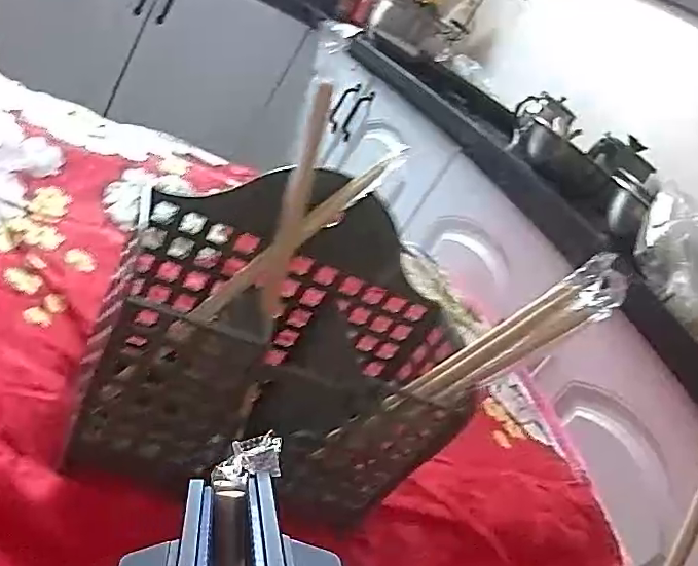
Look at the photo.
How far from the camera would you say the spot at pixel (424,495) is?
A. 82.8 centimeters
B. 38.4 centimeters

B

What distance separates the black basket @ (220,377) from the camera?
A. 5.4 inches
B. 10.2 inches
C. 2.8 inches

B

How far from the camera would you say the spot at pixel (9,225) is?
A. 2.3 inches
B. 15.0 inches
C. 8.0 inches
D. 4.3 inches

B

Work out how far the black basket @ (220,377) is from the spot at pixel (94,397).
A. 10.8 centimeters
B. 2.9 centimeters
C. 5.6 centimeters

C

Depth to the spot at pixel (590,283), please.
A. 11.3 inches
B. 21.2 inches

A

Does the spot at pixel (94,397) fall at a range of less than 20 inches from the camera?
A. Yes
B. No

A

